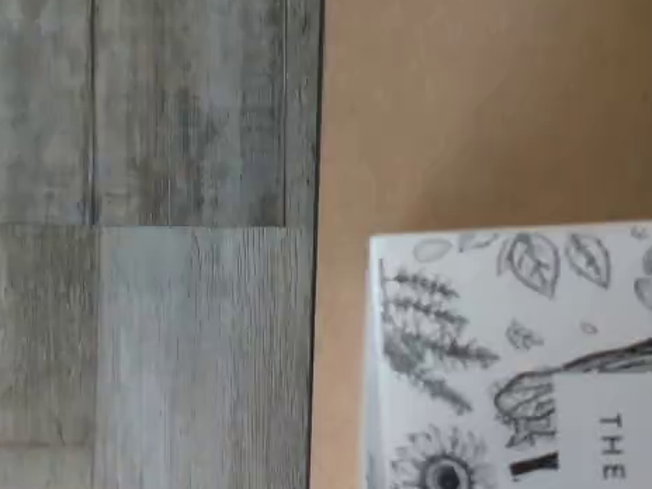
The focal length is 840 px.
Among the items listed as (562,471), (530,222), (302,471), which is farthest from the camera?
(302,471)

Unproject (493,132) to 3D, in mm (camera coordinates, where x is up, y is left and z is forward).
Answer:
(40, -61, 306)

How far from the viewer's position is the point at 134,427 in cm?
37.4

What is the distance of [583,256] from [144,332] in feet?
0.933

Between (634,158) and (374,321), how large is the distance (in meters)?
0.211

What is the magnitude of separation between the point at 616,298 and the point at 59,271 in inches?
11.97

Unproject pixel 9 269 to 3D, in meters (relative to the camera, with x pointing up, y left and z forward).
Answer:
(-0.011, 0.139, 0.379)

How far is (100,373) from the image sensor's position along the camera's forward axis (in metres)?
0.376

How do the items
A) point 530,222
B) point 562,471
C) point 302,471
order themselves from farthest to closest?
point 302,471, point 530,222, point 562,471

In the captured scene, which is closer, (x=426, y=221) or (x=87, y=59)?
(x=426, y=221)

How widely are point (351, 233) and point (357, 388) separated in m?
0.055

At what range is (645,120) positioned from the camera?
304mm

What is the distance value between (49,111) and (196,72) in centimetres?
6.7

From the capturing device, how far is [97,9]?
38.6cm

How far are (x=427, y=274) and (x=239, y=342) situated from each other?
0.262 meters

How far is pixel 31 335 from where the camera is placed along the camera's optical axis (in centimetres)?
37.7

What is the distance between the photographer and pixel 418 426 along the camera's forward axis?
0.396 feet

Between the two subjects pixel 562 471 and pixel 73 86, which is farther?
pixel 73 86

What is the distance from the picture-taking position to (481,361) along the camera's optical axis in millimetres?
120

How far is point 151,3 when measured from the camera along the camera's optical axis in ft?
1.267

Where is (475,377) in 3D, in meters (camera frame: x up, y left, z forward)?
(-0.019, -0.021, 0.120)

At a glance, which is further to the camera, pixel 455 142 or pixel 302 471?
pixel 302 471

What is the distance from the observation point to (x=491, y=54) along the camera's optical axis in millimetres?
307
